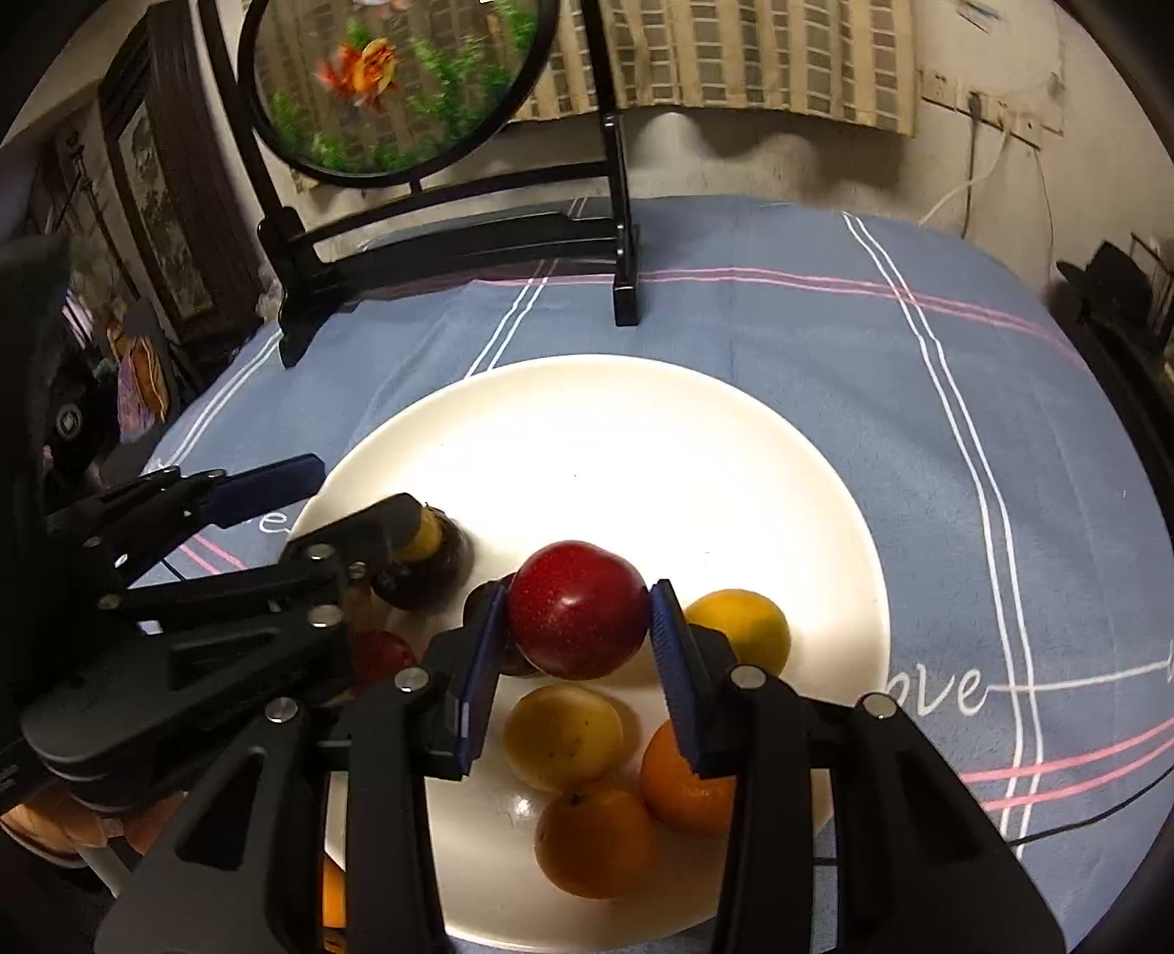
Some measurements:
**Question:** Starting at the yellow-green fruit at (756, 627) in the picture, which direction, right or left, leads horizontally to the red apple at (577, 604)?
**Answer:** Left

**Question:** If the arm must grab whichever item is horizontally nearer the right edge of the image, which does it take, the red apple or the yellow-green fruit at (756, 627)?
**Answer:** The yellow-green fruit

